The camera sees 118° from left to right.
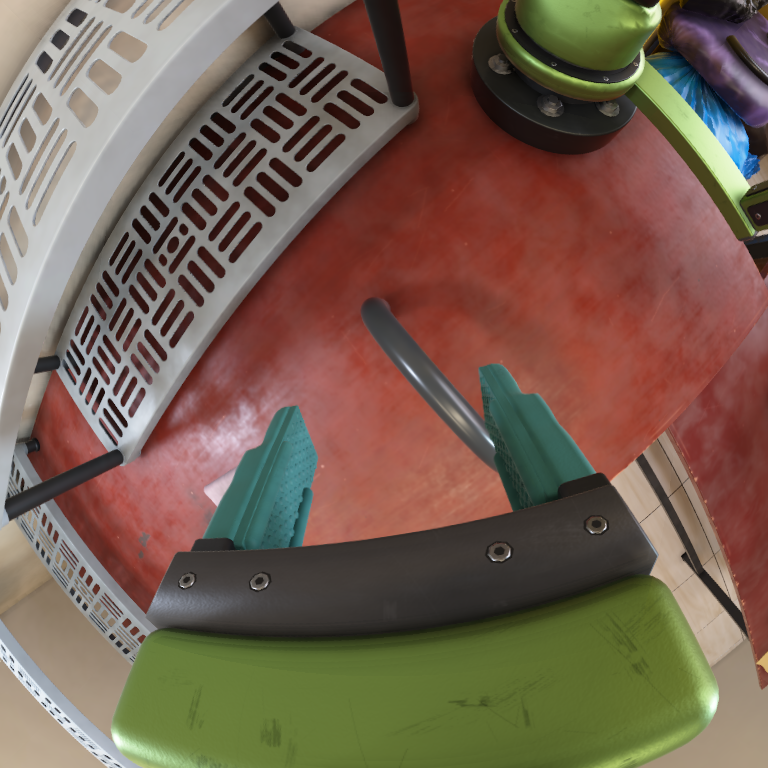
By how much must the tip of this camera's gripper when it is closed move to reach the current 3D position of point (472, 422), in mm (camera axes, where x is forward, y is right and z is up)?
(103, 58, -14)

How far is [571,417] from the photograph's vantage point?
1.089 feet

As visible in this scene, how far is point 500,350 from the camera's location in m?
0.333

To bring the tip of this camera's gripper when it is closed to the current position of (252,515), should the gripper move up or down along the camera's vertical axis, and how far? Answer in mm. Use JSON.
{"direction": "down", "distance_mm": 23}

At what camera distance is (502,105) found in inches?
10.01

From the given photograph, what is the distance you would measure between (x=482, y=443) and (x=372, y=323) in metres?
0.119

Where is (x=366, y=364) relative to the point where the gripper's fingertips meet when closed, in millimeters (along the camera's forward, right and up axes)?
(201, -21, 31)

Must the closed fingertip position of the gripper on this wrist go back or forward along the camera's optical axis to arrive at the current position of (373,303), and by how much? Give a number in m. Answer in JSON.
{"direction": "forward", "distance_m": 0.133}

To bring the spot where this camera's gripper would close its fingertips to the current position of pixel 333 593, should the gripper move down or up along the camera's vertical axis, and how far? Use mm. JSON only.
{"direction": "down", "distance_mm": 22}

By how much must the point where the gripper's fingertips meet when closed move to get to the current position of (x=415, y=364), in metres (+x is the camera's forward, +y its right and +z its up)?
(0.103, 0.018, 0.026)

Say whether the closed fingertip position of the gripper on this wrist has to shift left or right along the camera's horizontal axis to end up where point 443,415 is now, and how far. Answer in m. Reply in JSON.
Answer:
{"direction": "right", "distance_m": 0.038}

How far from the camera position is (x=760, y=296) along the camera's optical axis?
269 mm

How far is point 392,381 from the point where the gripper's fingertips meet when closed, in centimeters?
20.0

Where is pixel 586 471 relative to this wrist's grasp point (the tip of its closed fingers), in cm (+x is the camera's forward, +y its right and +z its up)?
(-7.5, 4.4, -0.8)

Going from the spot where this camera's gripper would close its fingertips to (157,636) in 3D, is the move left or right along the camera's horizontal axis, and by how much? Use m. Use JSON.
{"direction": "left", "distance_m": 0.046}

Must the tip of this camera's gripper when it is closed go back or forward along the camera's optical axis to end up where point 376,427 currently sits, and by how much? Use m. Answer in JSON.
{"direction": "forward", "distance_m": 0.210}

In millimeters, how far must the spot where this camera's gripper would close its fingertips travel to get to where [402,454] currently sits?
218

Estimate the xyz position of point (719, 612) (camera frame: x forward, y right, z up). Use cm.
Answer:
(106.6, 169.1, -115.2)

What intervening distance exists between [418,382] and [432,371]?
1.2cm
